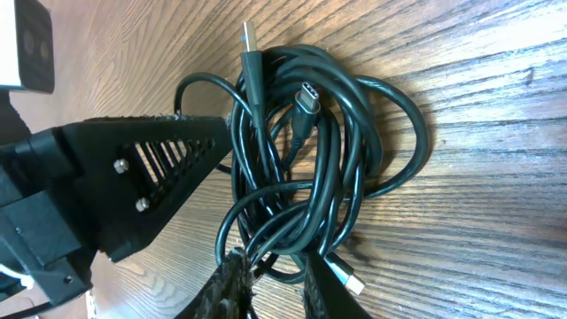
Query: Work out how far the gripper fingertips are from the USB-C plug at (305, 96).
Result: 6.6 cm
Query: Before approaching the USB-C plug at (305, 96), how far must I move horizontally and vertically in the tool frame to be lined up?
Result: 1.0 cm right / 4.5 cm up
